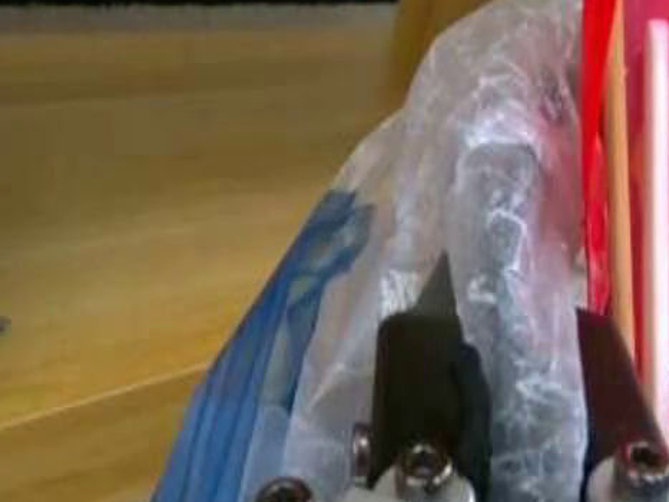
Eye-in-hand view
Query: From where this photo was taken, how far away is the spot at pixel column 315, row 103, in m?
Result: Looking through the camera, the spot at pixel column 315, row 103 is about 0.825 m away.
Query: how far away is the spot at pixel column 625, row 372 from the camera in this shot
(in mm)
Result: The estimated depth of the spot at pixel column 625, row 372 from the camera is 115 mm.
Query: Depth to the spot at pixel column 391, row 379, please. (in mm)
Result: The spot at pixel column 391, row 379 has a depth from the camera of 115 mm.
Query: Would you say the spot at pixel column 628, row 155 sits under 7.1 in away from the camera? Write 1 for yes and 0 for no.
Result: 1
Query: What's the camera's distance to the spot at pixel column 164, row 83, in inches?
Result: The spot at pixel column 164, row 83 sits 30.6 in from the camera.
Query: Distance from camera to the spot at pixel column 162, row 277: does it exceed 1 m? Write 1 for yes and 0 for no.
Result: 0
